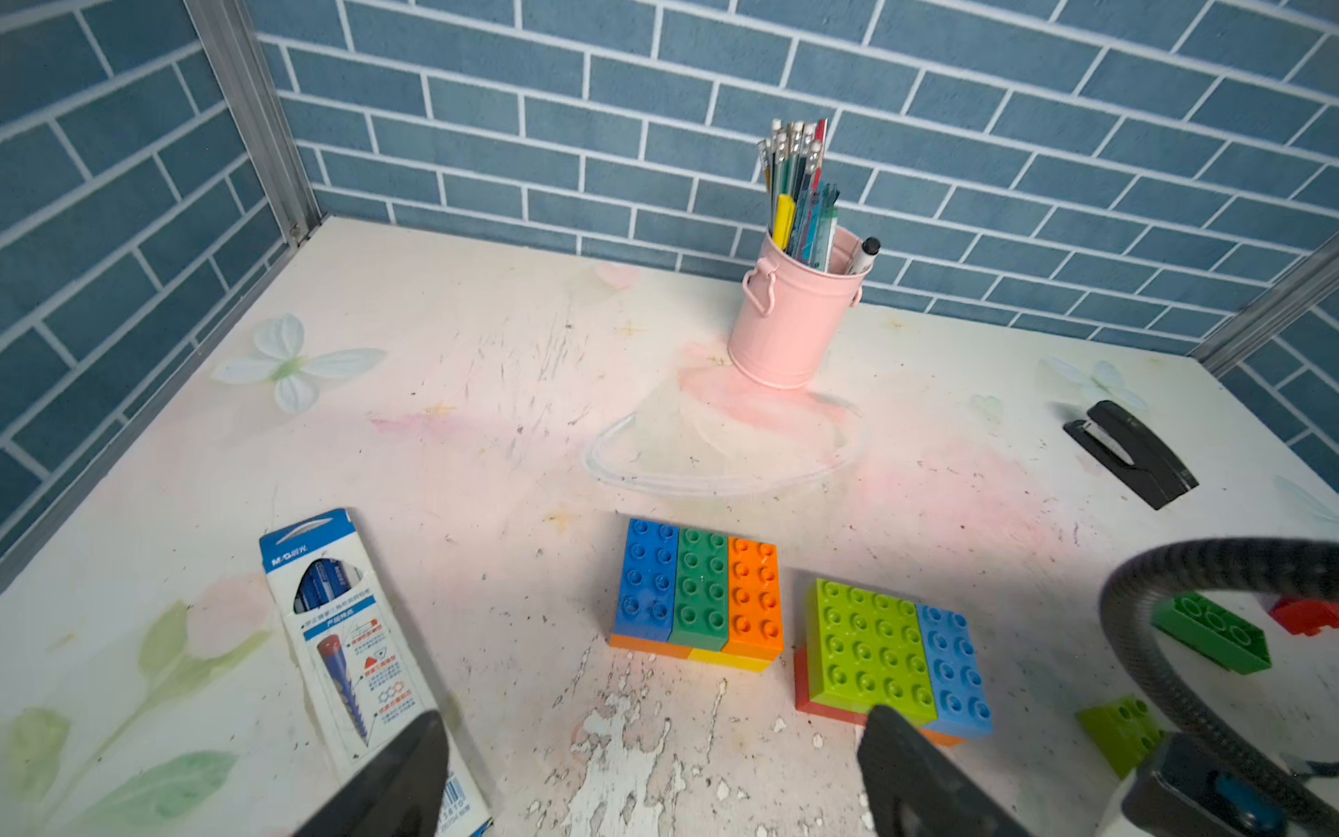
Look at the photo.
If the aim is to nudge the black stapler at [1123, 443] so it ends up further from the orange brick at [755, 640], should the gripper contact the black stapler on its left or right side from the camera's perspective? left
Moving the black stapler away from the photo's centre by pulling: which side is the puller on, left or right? right
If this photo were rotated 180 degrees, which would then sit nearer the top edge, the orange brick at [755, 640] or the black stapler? the orange brick
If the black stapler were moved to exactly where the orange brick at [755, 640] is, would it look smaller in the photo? no
